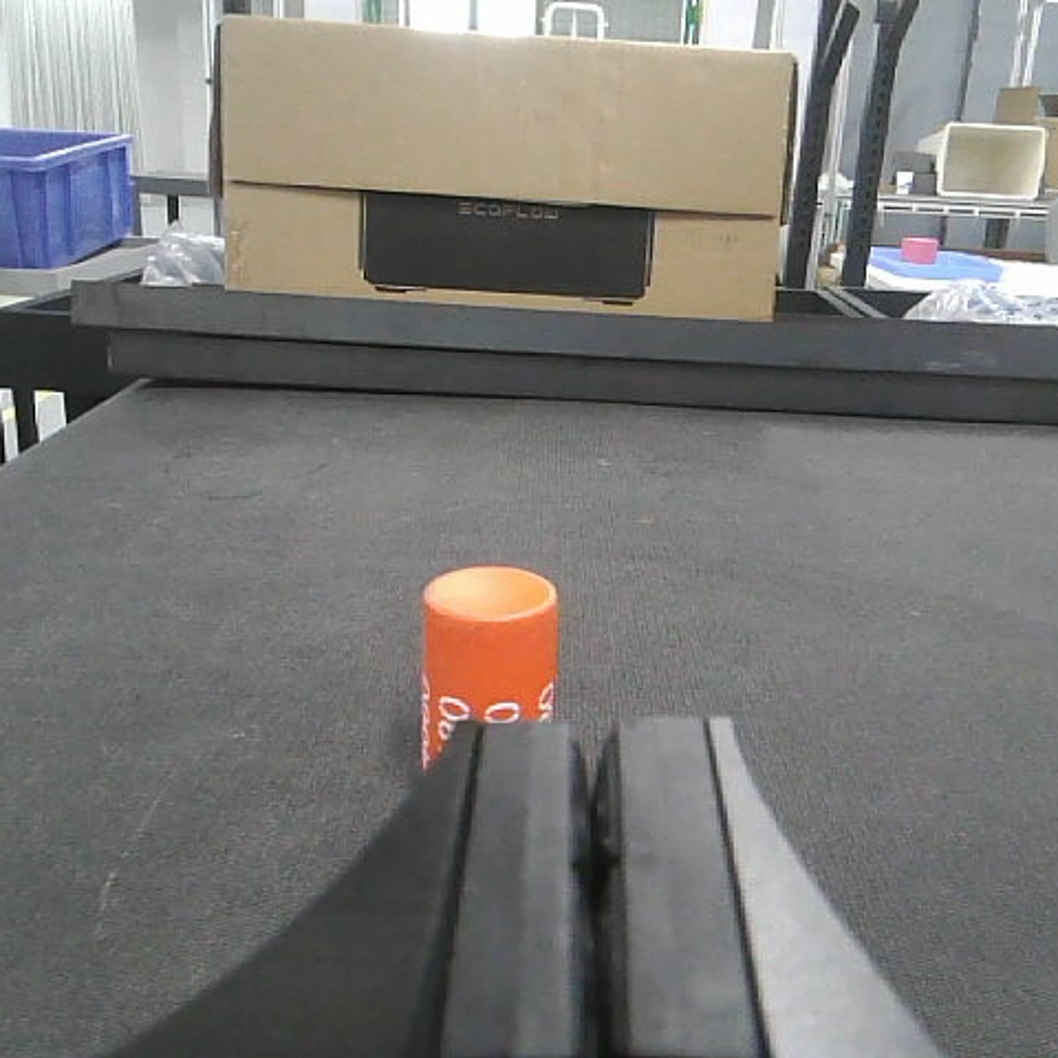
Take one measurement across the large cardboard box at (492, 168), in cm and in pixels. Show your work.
Real span ≈ 45.3 cm
Edge pixels: (215, 152), (789, 186)
Apparent span = √((789 - 215)² + (186 - 152)²) = 575 px
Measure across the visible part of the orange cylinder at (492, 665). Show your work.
Real span ≈ 4.7 cm
Edge pixels: (422, 665), (558, 665)
Apparent span = 558 - 422 = 136 px
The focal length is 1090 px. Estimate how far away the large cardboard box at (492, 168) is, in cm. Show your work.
Depth = focal length · real span / apparent span = 1090 · 45.3 / 575 = 85.9 cm
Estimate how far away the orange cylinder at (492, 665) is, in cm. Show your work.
Depth = focal length · real span / apparent span = 1090 · 4.7 / 136 = 37.7 cm
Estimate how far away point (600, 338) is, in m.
0.873
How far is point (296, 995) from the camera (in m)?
0.070
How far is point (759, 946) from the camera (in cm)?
7.7
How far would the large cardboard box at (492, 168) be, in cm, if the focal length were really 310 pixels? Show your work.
Depth = focal length · real span / apparent span = 310 · 45.3 / 575 = 24.4 cm
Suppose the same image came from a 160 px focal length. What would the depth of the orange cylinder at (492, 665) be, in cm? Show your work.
Depth = focal length · real span / apparent span = 160 · 4.7 / 136 = 5.5 cm
